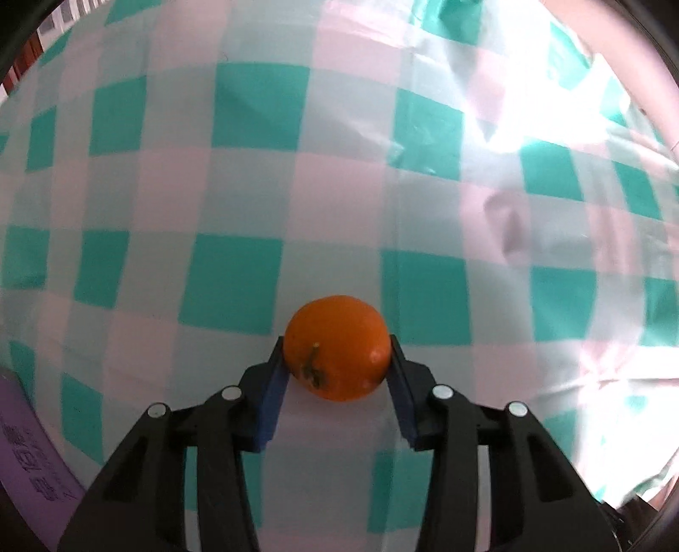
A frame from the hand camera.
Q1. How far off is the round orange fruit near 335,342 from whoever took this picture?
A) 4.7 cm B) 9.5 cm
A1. B

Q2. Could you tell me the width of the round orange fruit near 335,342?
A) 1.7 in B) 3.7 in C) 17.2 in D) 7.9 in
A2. A

